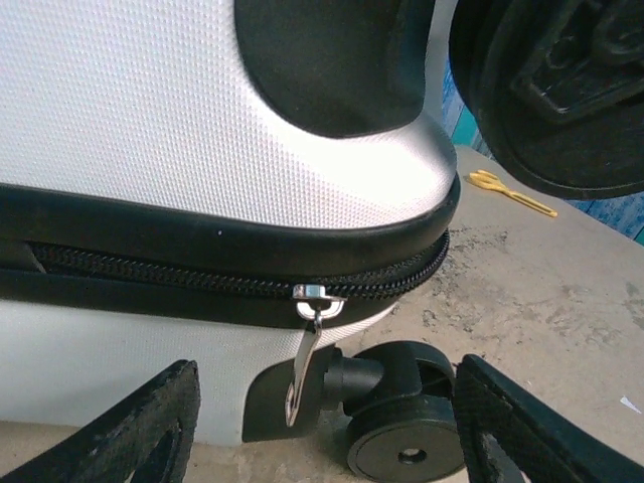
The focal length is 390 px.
Q1. How far off is the black caster wheel at pixel (411, 445) from whoever took this picture? Report lengths in inches.
A1. Depth: 6.5 inches.

Q2. What depth does the camera see point (438, 144) at? Report lengths in inches.
A2. Maybe 4.2 inches.

Q3. quick q: point (385, 40) under 5.5 inches from the cam?
A3. Yes.

Q4. How far off is point (4, 124) from whoever took this picture? Report lengths in inches.
A4. Approximately 3.2 inches.

Q5. Give me the range from the camera to point (474, 326). Report lengths in inches.
A5. Point (474, 326) sits about 12.3 inches away.

Q6. Checking: how far is point (508, 306) from my camera right now? Report lengths in inches.
A6. 13.6 inches from the camera.

Q7. What's the camera depth reading for point (381, 432)? Report lengths in inches.
A7. Point (381, 432) sits about 6.3 inches away.

Q8. What distance separates point (257, 405) from the camera? Report lengths in inches.
A8. Approximately 5.8 inches.

